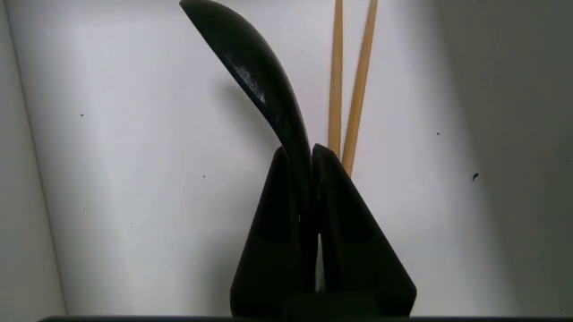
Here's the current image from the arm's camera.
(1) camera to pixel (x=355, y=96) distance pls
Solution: Roughly 17.1 cm
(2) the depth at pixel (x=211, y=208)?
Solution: Roughly 15.9 cm
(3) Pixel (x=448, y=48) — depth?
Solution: Roughly 17.3 cm
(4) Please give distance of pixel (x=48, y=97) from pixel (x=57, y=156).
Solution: Roughly 3.5 cm
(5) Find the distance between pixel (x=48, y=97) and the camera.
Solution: Roughly 16.6 cm
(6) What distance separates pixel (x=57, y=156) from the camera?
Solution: Roughly 16.4 cm
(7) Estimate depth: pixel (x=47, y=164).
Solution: Roughly 16.4 cm
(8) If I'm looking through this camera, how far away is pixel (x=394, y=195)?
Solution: Roughly 16.8 cm
